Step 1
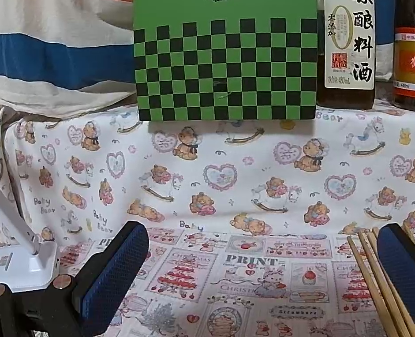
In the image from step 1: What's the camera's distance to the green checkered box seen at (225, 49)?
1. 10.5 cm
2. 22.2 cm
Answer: 2
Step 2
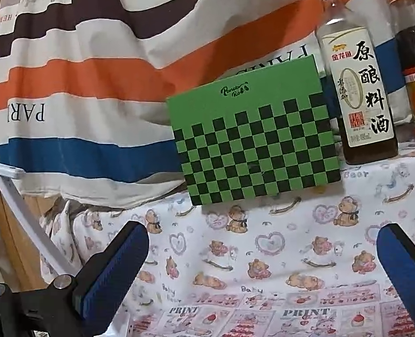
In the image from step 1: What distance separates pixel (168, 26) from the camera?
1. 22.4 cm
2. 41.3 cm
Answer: 1
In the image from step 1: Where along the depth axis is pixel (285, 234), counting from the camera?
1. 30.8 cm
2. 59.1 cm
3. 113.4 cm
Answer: 1
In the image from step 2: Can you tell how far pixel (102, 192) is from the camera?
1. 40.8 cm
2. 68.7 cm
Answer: 1
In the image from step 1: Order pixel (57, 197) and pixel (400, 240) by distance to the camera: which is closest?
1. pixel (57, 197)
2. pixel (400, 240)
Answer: 2
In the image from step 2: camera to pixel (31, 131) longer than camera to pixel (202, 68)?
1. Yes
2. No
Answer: 1
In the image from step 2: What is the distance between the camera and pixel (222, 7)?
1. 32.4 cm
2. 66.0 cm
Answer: 1
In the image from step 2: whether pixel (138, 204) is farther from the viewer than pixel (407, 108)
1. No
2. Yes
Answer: 2
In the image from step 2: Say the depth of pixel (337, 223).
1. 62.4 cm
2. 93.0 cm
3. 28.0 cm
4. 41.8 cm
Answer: 3
